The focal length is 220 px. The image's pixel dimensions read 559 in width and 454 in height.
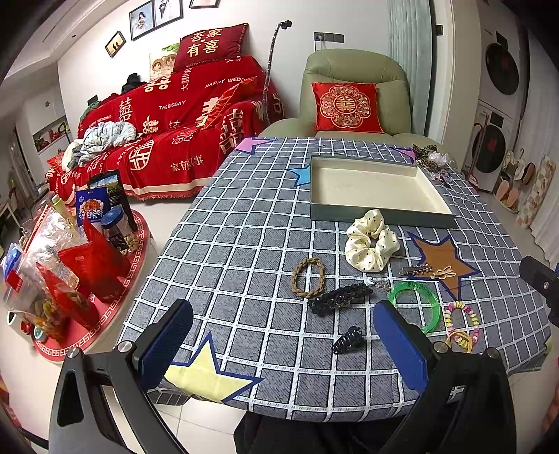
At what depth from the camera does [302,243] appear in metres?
0.329

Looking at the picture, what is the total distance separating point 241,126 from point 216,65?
897mm

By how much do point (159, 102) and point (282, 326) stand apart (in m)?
2.115

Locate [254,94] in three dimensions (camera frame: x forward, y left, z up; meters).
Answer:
(1.115, 0.173, 0.902)

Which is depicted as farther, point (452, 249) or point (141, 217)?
point (141, 217)

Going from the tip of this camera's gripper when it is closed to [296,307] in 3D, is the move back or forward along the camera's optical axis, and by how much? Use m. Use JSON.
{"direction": "forward", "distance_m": 0.123}

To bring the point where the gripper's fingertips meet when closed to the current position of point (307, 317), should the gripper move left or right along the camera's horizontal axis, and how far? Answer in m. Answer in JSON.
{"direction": "right", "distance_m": 0.030}

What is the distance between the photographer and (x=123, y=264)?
21.40 inches

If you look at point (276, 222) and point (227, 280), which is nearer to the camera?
point (227, 280)

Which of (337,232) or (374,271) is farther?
(337,232)

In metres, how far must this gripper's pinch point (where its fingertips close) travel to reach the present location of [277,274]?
0.161

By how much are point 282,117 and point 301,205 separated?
1552 mm

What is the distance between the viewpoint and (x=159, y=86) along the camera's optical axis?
1.359 meters

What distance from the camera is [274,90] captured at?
149.4cm

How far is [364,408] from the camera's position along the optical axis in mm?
156

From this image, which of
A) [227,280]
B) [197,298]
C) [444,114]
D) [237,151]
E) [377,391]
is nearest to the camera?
[377,391]

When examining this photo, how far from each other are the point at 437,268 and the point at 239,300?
0.990 feet

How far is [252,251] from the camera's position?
0.324m

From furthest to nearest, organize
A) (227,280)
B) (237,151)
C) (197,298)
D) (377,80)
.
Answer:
1. (377,80)
2. (237,151)
3. (227,280)
4. (197,298)

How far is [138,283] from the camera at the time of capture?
21.89 inches

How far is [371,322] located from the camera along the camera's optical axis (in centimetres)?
23.0

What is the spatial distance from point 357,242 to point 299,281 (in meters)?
0.098

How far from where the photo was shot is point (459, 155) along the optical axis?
1064 mm

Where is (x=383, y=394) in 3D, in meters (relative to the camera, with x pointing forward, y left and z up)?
(0.164, -0.106, -0.163)

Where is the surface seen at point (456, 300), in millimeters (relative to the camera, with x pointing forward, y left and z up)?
(225, -252, -89)

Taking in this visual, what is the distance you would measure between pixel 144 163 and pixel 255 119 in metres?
0.839

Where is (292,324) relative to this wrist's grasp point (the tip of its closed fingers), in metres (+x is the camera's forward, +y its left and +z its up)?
(0.107, -0.012, -0.064)
